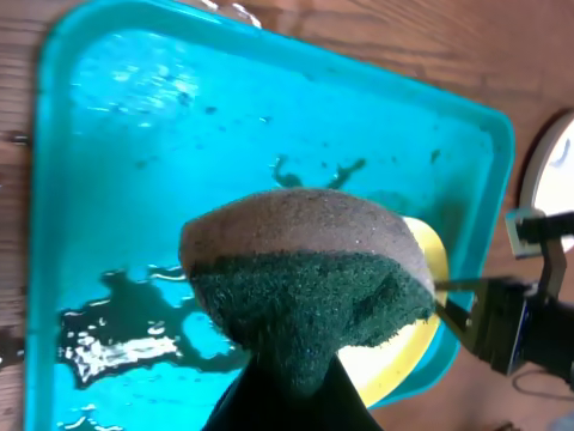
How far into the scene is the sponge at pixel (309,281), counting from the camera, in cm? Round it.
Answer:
Along the camera's viewing axis, the sponge at pixel (309,281) is 7 cm out.
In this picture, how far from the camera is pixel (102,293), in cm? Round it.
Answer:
Relative to the camera, pixel (102,293) sits at a depth of 23 cm.
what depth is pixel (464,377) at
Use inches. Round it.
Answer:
The distance between the lens and pixel (464,377) is 19 in.
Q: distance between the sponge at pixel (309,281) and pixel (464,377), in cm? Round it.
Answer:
From the sponge at pixel (309,281) to pixel (464,377) it is 52 cm.
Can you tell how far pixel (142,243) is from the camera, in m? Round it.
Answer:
Relative to the camera, pixel (142,243) sits at a depth of 0.23 m.
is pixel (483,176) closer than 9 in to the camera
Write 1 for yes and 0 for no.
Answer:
0
